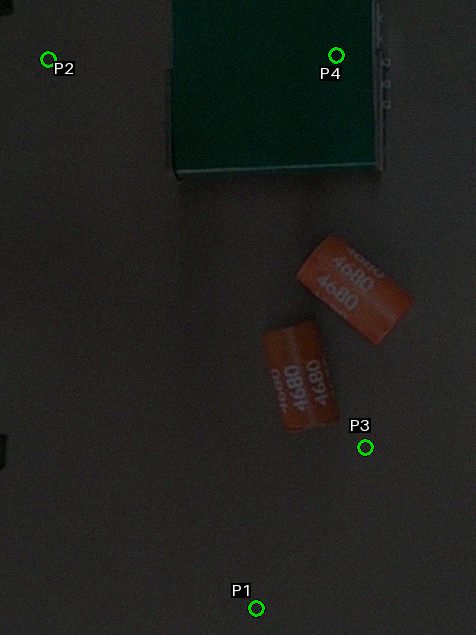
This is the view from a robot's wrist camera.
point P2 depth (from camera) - 62.7 cm
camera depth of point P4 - 48.0 cm
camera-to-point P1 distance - 61.0 cm
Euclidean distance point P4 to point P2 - 28.6 cm
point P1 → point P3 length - 17.1 cm
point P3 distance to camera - 56.9 cm
